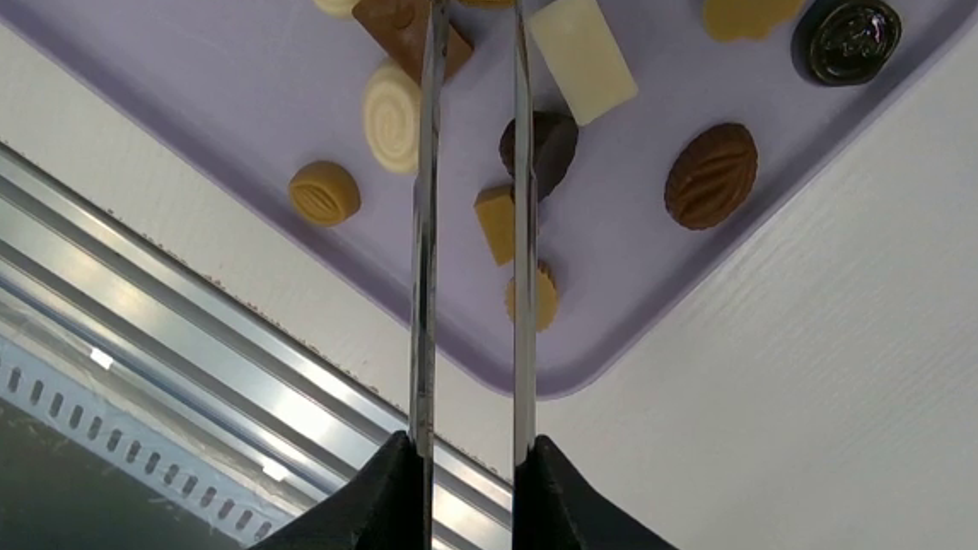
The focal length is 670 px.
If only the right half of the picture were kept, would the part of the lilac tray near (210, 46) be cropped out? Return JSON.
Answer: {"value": "yes"}
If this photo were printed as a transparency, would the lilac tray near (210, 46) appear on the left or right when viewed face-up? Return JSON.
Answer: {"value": "left"}
